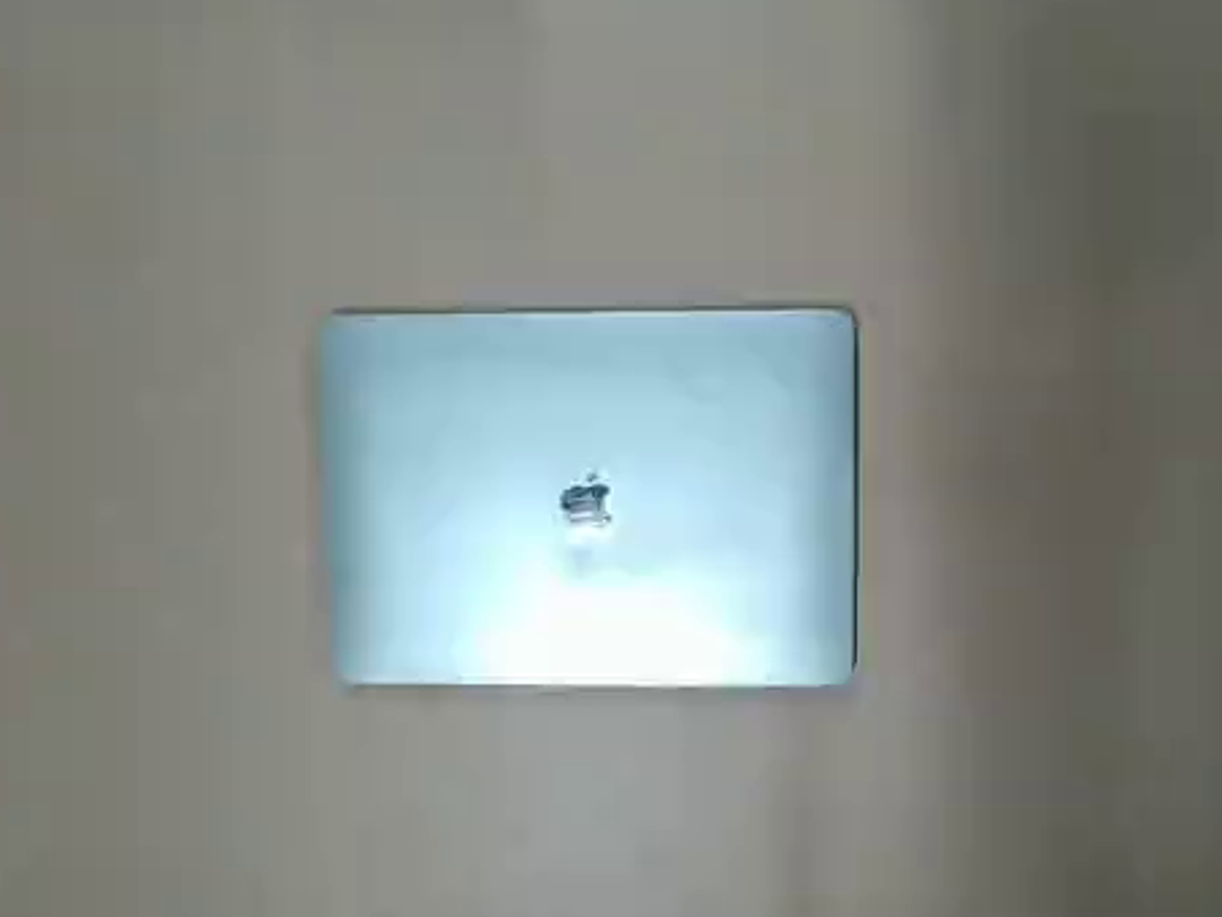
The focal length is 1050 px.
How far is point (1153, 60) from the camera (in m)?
0.573
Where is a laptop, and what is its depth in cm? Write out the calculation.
Location: (577, 499)
Edge pixels: (323, 497), (855, 497)
Apparent size = 855 - 323 = 532 px
Physical size ~ 31.0 cm
Depth = focal length * physical size / apparent size = 1050 * 31.0 / 532 = 61.2 cm
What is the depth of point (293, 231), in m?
0.596
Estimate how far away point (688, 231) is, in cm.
59.0
